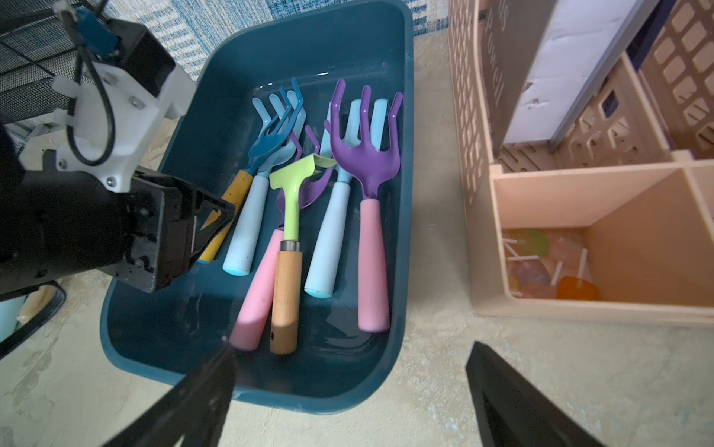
Measured against the claw, the dark blue hand rake at (240, 186) lies left.
With the gripper as reference, the storage box at (309, 406) sits to the left.
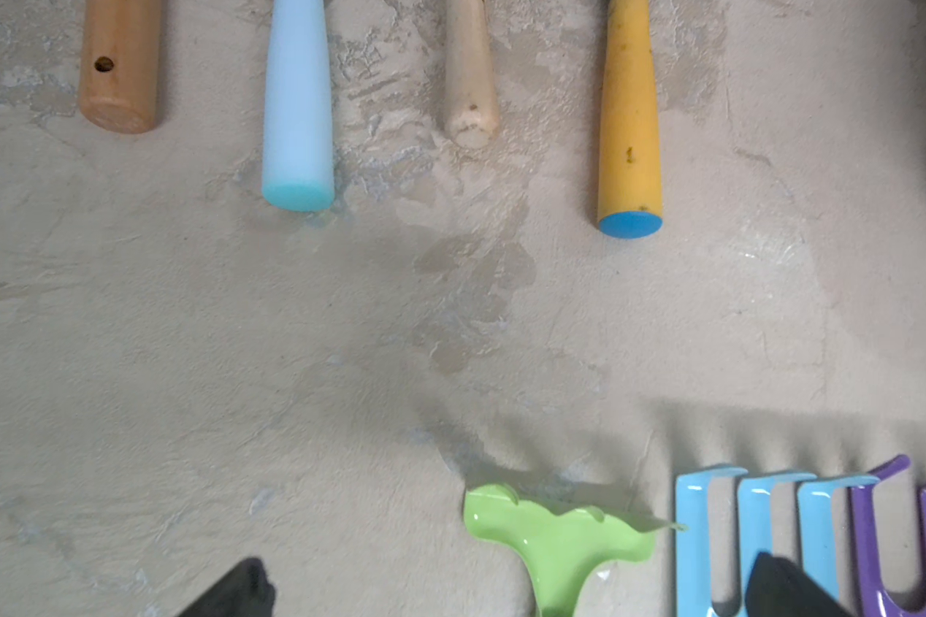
Measured against the claw, the green rake at (560, 541) lies right.
